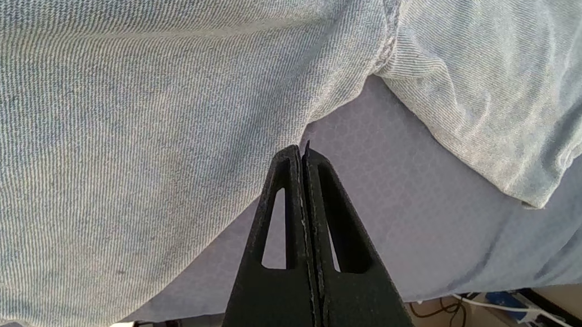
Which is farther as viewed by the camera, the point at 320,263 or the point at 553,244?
the point at 553,244

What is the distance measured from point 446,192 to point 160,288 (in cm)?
20.2

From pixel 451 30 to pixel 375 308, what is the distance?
18.6cm

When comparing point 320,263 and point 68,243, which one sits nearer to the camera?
point 320,263

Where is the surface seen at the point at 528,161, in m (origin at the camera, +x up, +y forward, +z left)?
(0.001, 0.290, -0.181)

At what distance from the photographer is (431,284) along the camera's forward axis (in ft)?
1.06

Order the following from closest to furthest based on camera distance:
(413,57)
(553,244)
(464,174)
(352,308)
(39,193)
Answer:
(352,308)
(39,193)
(413,57)
(464,174)
(553,244)

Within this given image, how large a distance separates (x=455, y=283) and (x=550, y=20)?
224 mm

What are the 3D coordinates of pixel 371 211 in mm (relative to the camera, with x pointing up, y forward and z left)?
(-31, 241, -52)

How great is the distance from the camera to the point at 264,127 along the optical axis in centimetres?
17.6

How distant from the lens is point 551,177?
30.5 cm

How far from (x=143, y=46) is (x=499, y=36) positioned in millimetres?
207

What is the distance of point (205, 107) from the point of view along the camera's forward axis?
0.17 meters

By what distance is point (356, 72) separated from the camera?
0.583ft

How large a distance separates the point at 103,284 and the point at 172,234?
4.3 cm

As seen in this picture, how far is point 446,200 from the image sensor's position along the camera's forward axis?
0.27 metres

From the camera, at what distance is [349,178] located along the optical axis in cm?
22.0

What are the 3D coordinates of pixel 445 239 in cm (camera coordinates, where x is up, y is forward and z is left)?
(-6.0, 29.4, -12.1)

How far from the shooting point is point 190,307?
8.84 inches

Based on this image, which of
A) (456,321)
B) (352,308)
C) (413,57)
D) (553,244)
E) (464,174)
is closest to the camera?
(352,308)

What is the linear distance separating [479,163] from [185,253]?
20.7 cm

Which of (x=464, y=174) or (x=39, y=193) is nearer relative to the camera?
(x=39, y=193)

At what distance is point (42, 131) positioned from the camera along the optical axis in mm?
138
